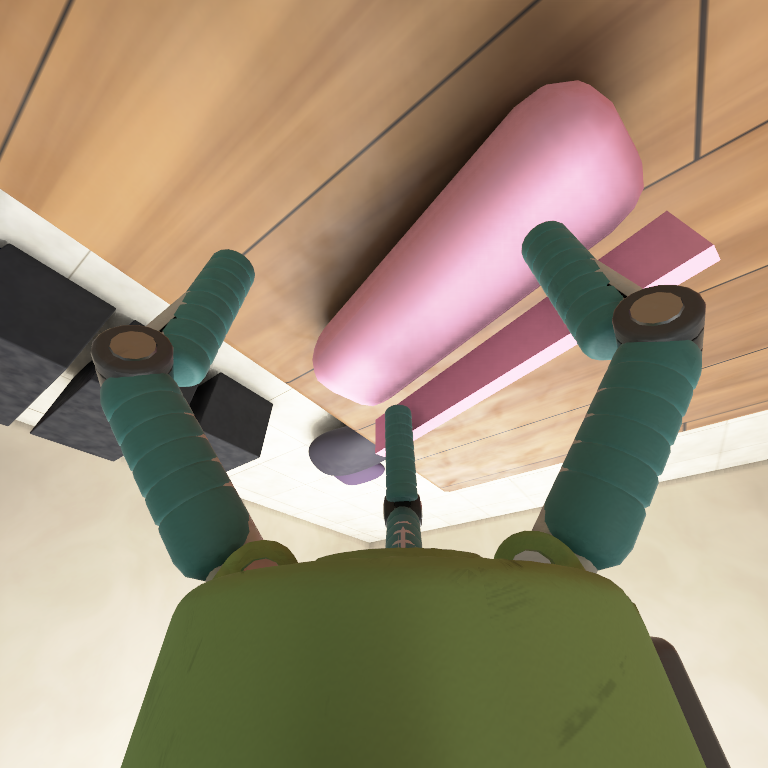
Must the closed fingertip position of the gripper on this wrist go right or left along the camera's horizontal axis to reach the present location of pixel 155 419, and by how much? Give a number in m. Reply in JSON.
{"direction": "left", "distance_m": 0.047}

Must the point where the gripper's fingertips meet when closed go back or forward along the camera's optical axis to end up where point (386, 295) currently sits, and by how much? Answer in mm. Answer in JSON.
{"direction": "forward", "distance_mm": 24}

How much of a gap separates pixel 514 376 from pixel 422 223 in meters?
0.08

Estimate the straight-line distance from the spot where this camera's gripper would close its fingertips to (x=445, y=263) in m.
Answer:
0.04

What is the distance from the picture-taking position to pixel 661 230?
11.5 cm

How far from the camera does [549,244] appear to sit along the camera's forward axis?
90mm

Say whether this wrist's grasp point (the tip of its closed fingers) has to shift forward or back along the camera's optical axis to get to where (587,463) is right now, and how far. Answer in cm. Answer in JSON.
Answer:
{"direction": "back", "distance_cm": 7.2}

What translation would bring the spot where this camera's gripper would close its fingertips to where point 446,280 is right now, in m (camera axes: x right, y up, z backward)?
(0.024, 0.020, -0.010)

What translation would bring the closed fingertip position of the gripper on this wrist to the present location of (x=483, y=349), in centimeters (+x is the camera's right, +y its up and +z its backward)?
(4.7, -0.7, -3.4)

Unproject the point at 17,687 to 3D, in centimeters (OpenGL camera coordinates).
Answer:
(-157.8, -130.7, -139.4)

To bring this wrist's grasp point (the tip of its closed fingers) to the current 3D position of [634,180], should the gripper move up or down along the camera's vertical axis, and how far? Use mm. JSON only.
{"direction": "up", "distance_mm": 47}

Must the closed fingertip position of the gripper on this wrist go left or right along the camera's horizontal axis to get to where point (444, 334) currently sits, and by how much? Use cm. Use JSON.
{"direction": "right", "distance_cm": 2.7}

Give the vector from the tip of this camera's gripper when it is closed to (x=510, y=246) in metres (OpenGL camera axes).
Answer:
(0.046, 0.029, 0.002)

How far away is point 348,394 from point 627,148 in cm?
16.0

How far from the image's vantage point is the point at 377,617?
0.03 metres

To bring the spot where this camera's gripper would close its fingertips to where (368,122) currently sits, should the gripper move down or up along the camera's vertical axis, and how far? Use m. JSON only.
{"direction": "up", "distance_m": 0.085}

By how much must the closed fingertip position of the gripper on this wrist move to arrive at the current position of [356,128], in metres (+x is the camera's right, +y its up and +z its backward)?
(-0.014, 0.084, -0.009)

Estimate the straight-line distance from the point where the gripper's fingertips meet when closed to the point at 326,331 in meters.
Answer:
0.07

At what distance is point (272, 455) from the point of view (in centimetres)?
204.8

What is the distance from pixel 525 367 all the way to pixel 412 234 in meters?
0.08
